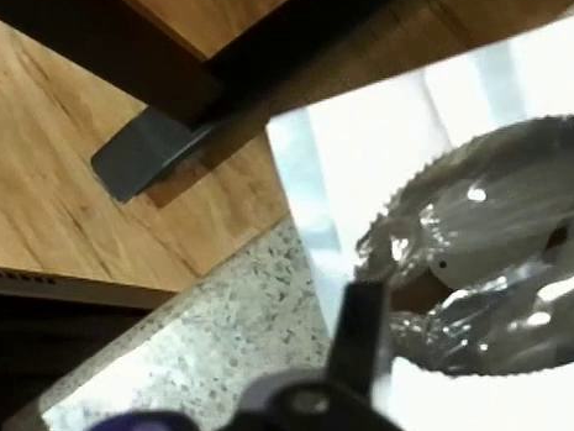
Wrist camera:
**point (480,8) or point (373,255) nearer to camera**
Point (373,255)

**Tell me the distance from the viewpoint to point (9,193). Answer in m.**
1.399 m

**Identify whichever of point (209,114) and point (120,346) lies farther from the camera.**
Point (209,114)

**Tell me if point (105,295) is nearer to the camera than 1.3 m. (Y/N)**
Y

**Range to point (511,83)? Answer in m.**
0.236 m

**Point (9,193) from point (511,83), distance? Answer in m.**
1.244 m

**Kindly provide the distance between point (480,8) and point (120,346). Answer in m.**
0.960 m

